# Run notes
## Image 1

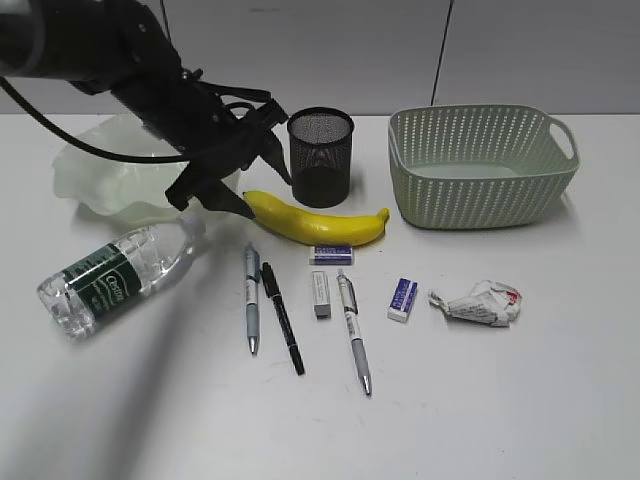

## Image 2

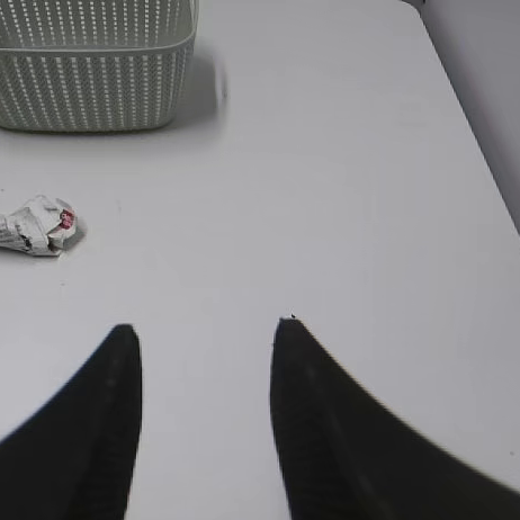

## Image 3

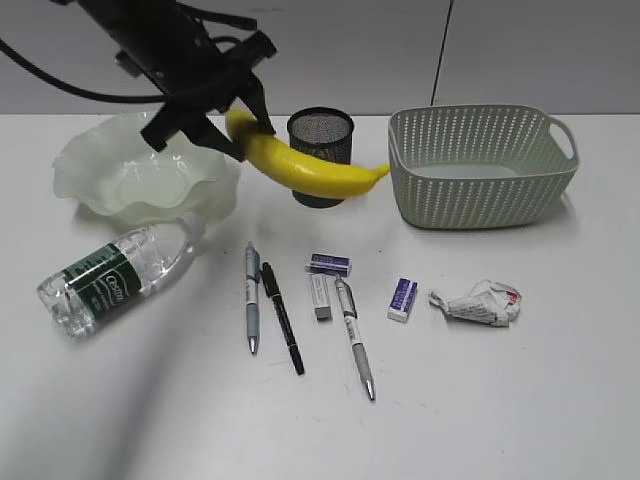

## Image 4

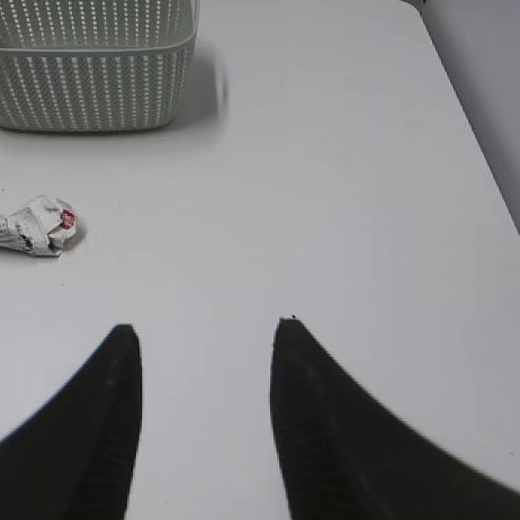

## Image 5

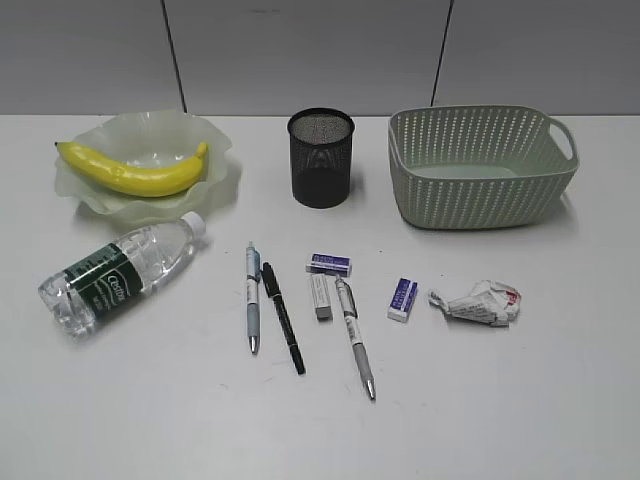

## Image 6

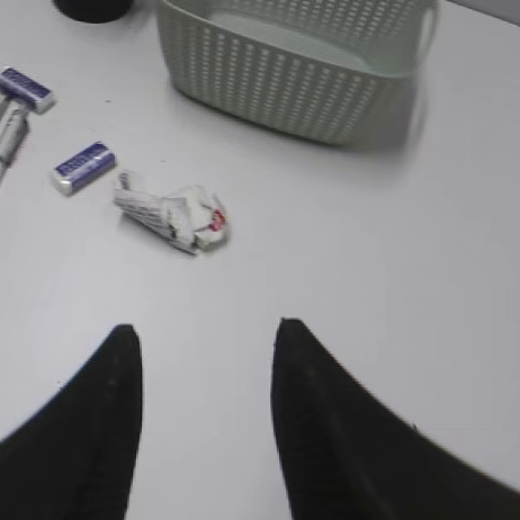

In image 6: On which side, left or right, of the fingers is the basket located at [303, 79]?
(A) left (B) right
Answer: B
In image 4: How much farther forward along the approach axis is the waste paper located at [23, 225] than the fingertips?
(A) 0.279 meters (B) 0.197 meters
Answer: A
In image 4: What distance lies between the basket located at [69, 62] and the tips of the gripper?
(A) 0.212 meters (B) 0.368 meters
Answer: B
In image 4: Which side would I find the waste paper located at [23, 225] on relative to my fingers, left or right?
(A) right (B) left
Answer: B
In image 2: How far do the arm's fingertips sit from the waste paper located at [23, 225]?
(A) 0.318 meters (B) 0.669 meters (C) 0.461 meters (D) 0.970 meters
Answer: A
